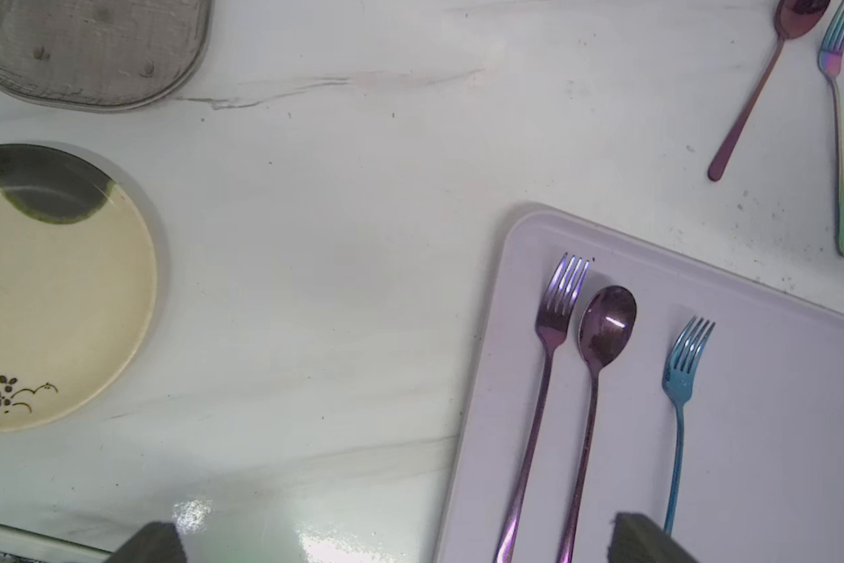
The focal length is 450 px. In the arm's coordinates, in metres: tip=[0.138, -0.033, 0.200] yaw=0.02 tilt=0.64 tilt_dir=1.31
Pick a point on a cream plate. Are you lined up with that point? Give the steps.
Cream plate: pixel (5, 291)
Where the gripper would land if lowered vertically: (306, 412)
Gap right in the picture ≈ -0.174 m
Gap up in the picture ≈ 0.067 m
Picture right, in the arm's axes = (cos(yaw), sin(yaw)) = (cos(0.02), sin(0.02)) = (1.000, 0.020)
Picture up, in the arm's axes = (-sin(yaw), cos(yaw)) = (-0.020, 1.000)
Move = gap right × picture right + gap up × picture up = -0.174 × (1.000, 0.020) + 0.067 × (-0.020, 1.000) = (-0.175, 0.064) m
New position = tip + move = (0.138, -0.033) + (-0.175, 0.064) = (-0.037, 0.031) m
Length of the move = √((-0.175)² + 0.064²) = 0.186 m
Lined up (within 0.02 m)? 0.186 ≥ 0.02, so no
